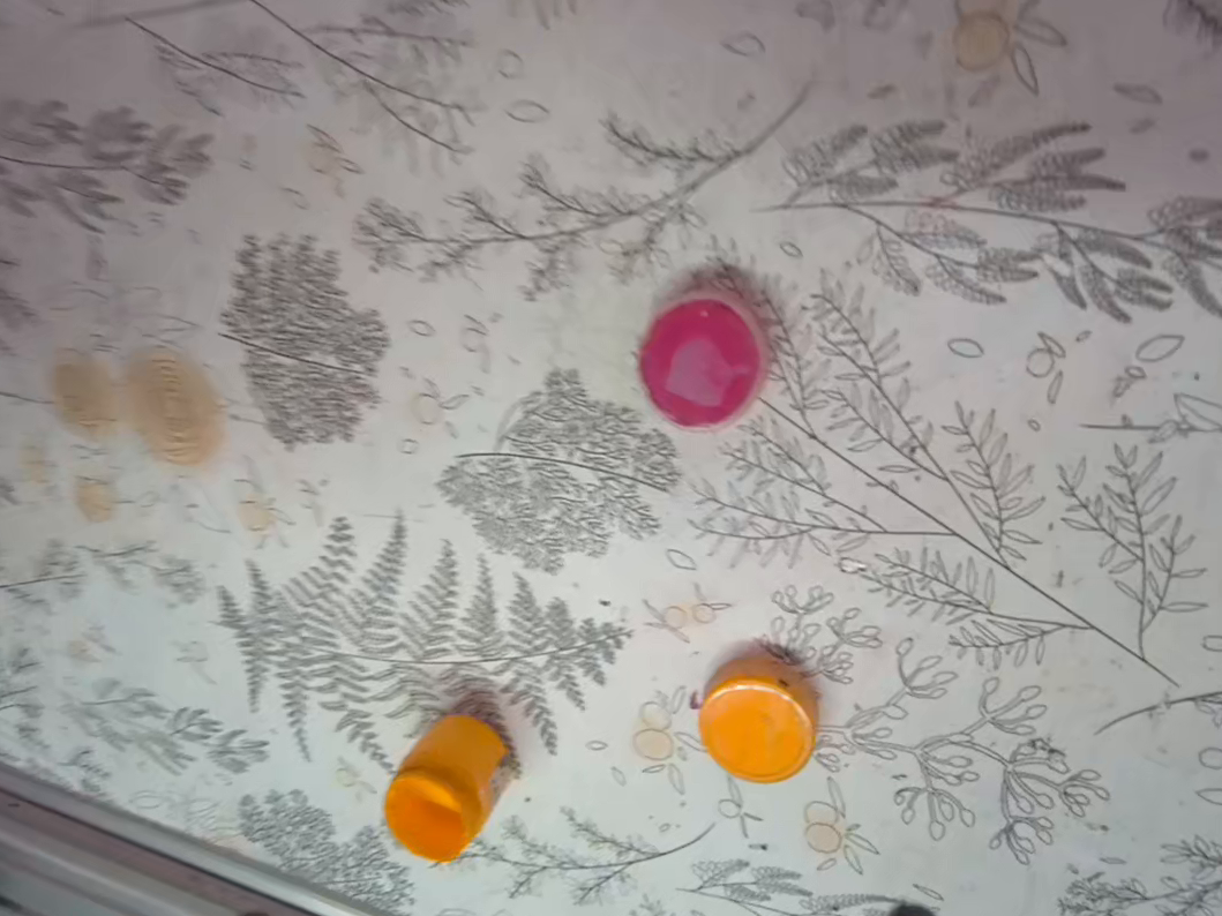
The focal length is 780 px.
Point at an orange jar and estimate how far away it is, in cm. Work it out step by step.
Pixel: (440, 800)
Opposite edges: (405, 760), (489, 814)
Size in pixels = sqrt((489 - 405)^2 + (814 - 760)^2) = 100 px
Real size: about 3.1 cm
Distance = focal length * real size / size in pixels = 780 * 3.1 / 100 = 24.2 cm
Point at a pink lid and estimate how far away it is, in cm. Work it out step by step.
Pixel: (701, 357)
Opposite edges: (647, 386), (759, 338)
Size in pixels = sqrt((759 - 647)^2 + (386 - 338)^2) = 122 px
Real size: about 3.0 cm
Distance = focal length * real size / size in pixels = 780 * 3.0 / 122 = 19.2 cm
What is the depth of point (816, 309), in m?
0.196
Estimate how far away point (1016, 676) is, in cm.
20.9
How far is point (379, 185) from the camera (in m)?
0.221
